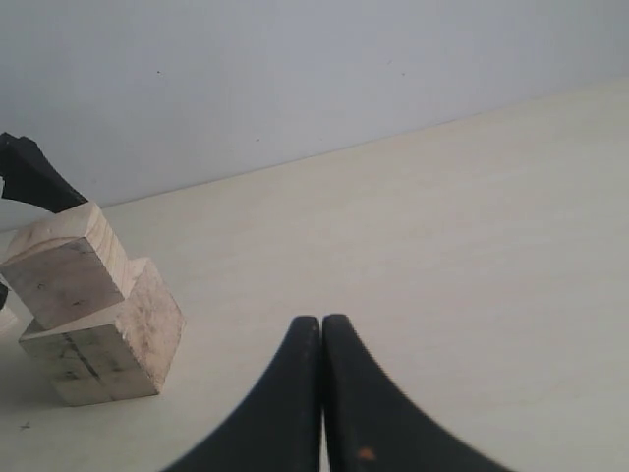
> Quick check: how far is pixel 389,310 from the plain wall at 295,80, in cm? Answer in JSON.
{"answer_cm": 34.6}
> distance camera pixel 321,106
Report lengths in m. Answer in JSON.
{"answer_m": 0.639}
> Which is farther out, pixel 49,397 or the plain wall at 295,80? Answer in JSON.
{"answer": "plain wall at 295,80"}
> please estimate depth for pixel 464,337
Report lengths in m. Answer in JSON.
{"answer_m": 0.353}
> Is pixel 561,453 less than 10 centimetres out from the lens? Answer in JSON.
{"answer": false}
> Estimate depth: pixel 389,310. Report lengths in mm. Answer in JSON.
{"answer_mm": 395}
